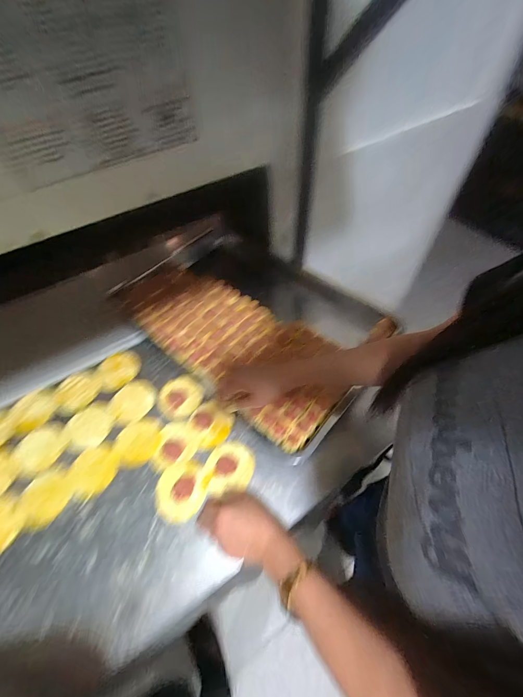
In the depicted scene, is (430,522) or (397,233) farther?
(397,233)

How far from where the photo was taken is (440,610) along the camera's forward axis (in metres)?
0.15

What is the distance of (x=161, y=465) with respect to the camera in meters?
0.51

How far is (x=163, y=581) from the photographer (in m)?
0.41

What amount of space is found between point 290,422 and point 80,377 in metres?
0.45

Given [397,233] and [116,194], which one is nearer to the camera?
[116,194]

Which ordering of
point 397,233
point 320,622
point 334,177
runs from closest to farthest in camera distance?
point 320,622, point 334,177, point 397,233

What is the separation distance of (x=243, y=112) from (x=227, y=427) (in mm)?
526

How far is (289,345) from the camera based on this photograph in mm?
607

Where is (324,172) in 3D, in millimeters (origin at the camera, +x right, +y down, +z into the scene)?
(144, -401, 663)

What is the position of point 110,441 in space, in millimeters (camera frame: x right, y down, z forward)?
(-278, 172, 537)

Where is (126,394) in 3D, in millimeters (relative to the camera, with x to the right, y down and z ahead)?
(-268, 90, 577)

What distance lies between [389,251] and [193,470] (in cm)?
101.0

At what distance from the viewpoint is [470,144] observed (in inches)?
33.97

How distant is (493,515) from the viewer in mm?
154

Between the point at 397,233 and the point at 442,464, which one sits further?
the point at 397,233

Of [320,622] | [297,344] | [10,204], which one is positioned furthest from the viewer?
[297,344]

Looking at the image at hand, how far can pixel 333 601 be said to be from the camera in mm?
290

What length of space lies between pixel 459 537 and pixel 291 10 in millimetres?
520

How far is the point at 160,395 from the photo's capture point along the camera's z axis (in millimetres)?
580

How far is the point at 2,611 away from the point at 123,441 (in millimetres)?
254

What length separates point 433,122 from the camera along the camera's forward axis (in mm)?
743

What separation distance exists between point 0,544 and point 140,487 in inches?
8.26
